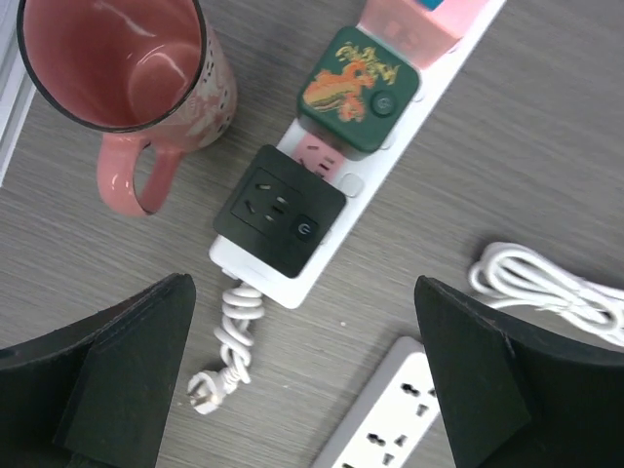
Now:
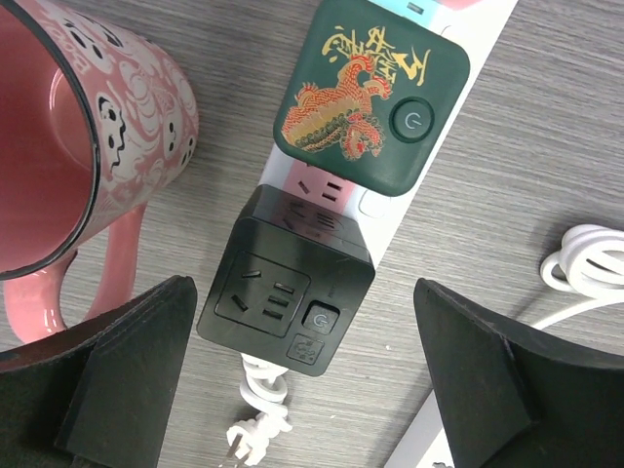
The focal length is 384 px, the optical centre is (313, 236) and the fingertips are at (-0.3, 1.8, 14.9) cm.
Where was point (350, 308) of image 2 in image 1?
[326, 224]
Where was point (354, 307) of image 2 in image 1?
[328, 225]
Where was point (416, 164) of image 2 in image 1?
[382, 133]
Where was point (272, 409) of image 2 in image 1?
[238, 351]
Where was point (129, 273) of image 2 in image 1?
[165, 190]
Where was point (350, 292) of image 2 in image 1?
[328, 212]
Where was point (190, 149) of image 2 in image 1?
[226, 124]
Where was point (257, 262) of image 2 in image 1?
[269, 179]
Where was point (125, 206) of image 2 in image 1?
[192, 121]
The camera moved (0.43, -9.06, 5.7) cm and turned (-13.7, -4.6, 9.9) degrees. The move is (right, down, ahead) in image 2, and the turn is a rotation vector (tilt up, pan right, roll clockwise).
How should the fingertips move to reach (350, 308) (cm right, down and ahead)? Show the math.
Same point in image 1: (326, 224)
Lens distortion: small
Without the rotation = (326, 224) rotated by (13.7, 4.6, -9.9) degrees = (348, 125)
Parallax in y = 125 - 308 = -183 px
Pixels from centre = 125 - 236 = -111 px
Depth = (focal length * move down - pixels from centre * move ahead) / parallax = (384 * (-9.06) - (-111) * 5.7) / (-183) = (-3479.04 - (-632.7)) / (-183) = -2846.34 / (-183) = 15.6 cm
Right of the camera = (x - centre x) * depth / focal length = (350 - 313) * 15.6 / 384 = 1.5 cm
Down from the camera = (y - centre y) * depth / focal length = (308 - 236) * 15.6 / 384 = 2.9 cm
Offset = (right, down, depth) - fingertips = (1.5, 2.9, 15.6) - (-0.3, 1.8, 14.9) = (1.8, 1.1, 0.7) cm
If I closed now, would that point be between the fingertips? maybe
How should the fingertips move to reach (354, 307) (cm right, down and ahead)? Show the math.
Same point in image 1: (328, 225)
Lens distortion: small
Without the rotation = (328, 225) rotated by (13.7, 4.6, -9.9) degrees = (350, 125)
Parallax in y = 125 - 307 = -182 px
Pixels from centre = 125 - 236 = -111 px
Depth = (focal length * move down - pixels from centre * move ahead) / parallax = (384 * (-9.06) - (-111) * 5.7) / (-182) = (-3479.04 - (-632.7)) / (-182) = -2846.34 / (-182) = 15.6 cm
Right of the camera = (x - centre x) * depth / focal length = (354 - 313) * 15.6 / 384 = 1.7 cm
Down from the camera = (y - centre y) * depth / focal length = (307 - 236) * 15.6 / 384 = 2.9 cm
Offset = (right, down, depth) - fingertips = (1.7, 2.9, 15.6) - (-0.3, 1.8, 14.9) = (2.0, 1.1, 0.7) cm
If I closed now, would that point be between the fingertips? maybe
